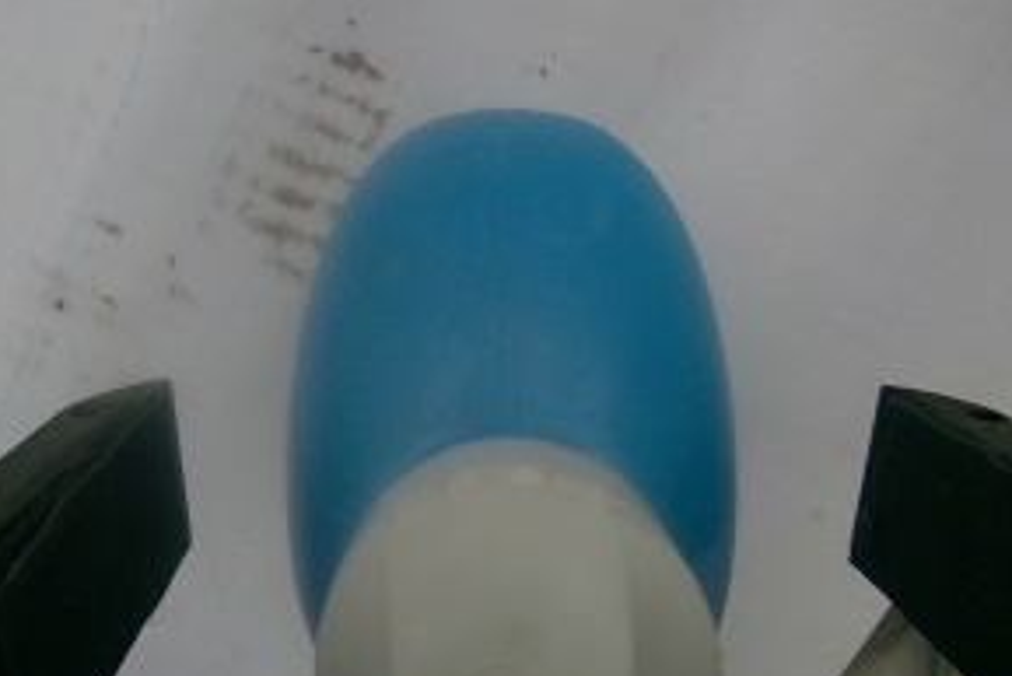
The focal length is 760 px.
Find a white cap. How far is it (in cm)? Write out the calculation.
Position in the image: (520, 649)
Endpoints: (327, 611), (709, 611)
Apparent size = 709 - 327 = 382 px
Real size: about 2.9 cm
Distance = focal length * real size / apparent size = 760 * 2.9 / 382 = 5.8 cm
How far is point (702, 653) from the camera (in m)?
0.053
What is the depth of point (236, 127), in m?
0.236
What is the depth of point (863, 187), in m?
0.229
